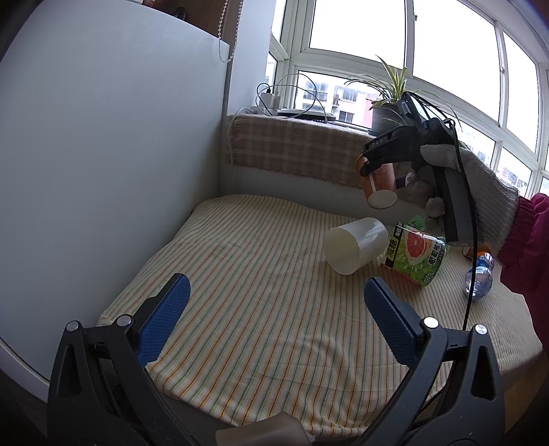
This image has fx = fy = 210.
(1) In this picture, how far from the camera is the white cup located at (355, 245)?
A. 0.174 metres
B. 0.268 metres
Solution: B
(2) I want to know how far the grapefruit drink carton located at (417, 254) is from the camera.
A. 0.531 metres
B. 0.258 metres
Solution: B
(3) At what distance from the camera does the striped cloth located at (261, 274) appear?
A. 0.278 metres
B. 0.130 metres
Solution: A
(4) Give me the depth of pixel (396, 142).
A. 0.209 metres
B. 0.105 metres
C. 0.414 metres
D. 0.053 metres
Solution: A
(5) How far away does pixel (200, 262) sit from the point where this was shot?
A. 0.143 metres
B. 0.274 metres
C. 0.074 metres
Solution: B
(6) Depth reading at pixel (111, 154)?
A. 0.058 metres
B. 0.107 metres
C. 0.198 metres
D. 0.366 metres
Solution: C
